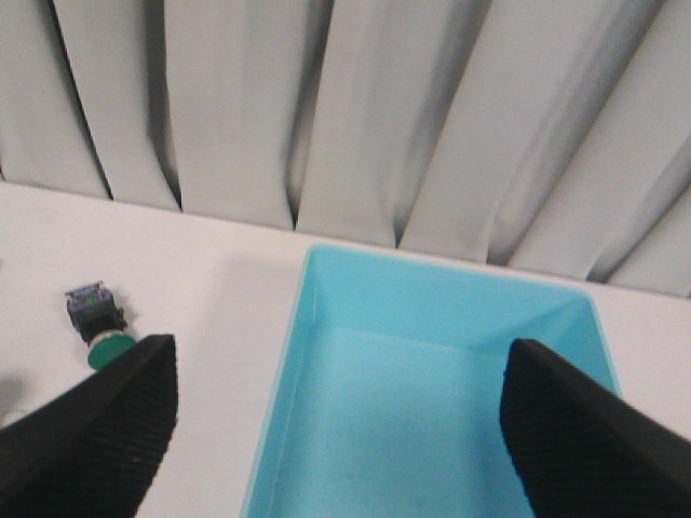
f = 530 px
How far apart, point to point, are the spot at <94, 425> and the spot at <391, 315>? (in cm)
41.3 centimetres
Does the spot at <132, 426> lie beyond 6.1 centimetres of the camera? Answer yes or no.
yes
Does the spot at <532, 348> sit beyond the 6 centimetres mark from the camera? Answer yes or no.
yes
Say which is nearer to the lens: the spot at <381, 126> or the spot at <94, 425>.
the spot at <94, 425>
Depth of the spot at <361, 159> from the viewer? (in cm)
49.7 centimetres
